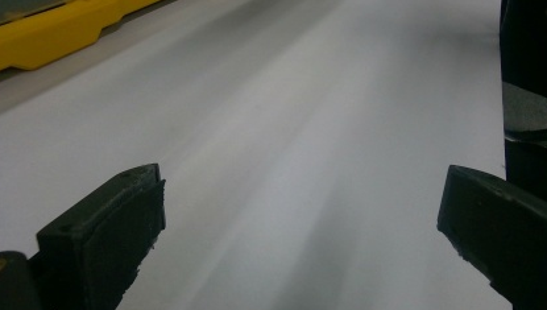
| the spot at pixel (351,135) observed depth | 19.9 cm |
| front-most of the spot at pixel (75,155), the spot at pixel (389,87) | the spot at pixel (75,155) |
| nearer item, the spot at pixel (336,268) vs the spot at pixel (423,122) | the spot at pixel (336,268) |
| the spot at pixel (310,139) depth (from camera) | 19.1 cm |
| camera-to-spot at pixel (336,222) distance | 15.6 cm |
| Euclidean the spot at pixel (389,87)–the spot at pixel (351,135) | 7.4 cm |
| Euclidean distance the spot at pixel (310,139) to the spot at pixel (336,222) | 6.0 cm |
